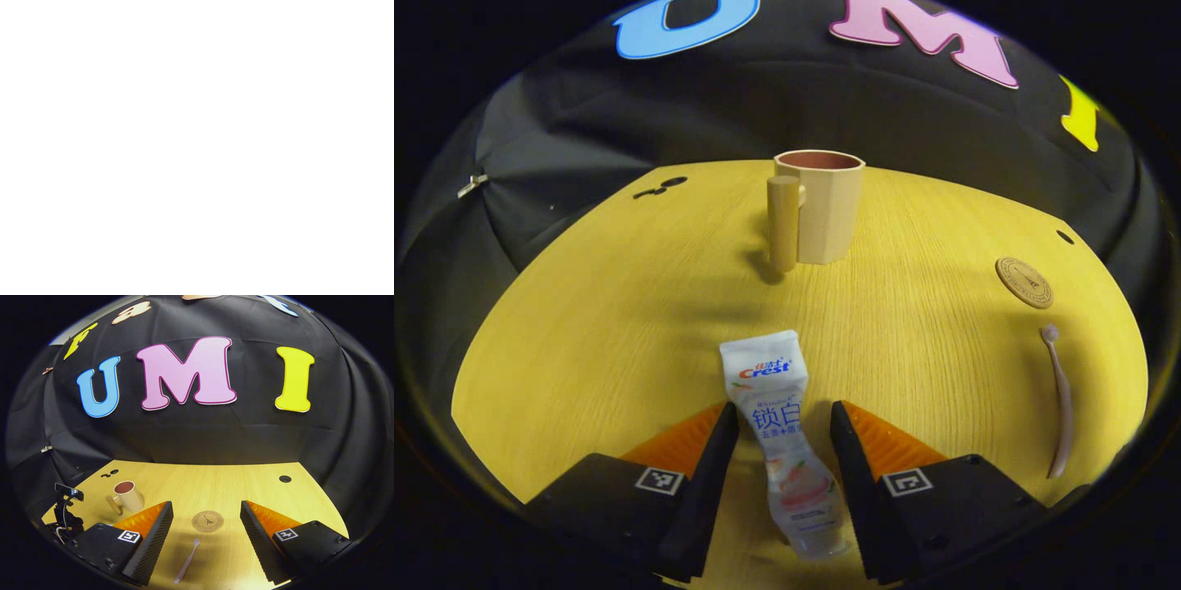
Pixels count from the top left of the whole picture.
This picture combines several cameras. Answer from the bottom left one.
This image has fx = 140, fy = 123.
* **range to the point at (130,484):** 37.6 centimeters
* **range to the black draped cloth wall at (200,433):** 54.0 centimeters
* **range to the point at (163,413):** 51.1 centimeters
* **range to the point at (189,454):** 60.7 centimeters
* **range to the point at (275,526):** 7.5 centimeters
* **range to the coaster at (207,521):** 31.6 centimeters
